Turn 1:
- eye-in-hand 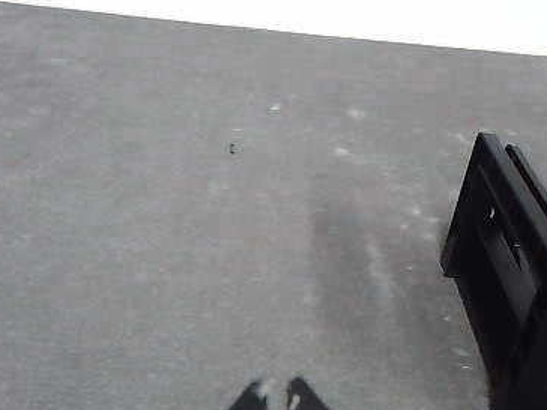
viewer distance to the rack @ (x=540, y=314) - 0.245 m
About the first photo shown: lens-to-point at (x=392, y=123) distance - 0.533 m
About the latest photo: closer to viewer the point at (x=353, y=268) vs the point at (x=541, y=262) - the point at (x=541, y=262)
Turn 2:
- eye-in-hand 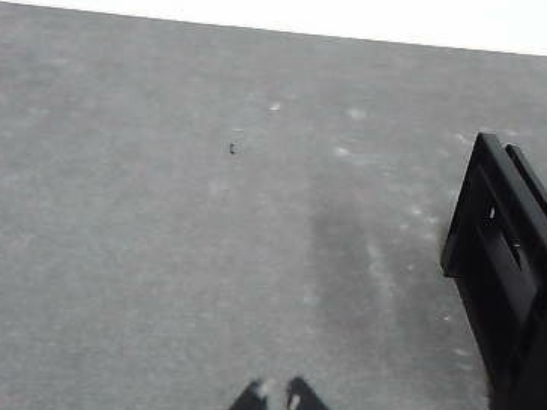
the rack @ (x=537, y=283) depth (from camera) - 0.251 m
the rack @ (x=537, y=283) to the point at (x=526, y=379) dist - 0.038 m
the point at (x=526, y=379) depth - 0.257 m
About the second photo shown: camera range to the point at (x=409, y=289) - 0.348 m
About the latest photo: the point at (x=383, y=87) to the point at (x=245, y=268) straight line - 0.306 m
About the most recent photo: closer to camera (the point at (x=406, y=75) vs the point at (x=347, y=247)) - the point at (x=347, y=247)
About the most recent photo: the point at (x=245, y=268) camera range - 0.350 m
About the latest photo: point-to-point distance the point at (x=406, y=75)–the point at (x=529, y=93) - 0.111 m
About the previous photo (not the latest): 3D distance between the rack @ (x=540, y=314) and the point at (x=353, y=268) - 0.127 m
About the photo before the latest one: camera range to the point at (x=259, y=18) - 0.701 m
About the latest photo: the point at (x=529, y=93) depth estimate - 0.620 m
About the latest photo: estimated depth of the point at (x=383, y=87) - 0.602 m
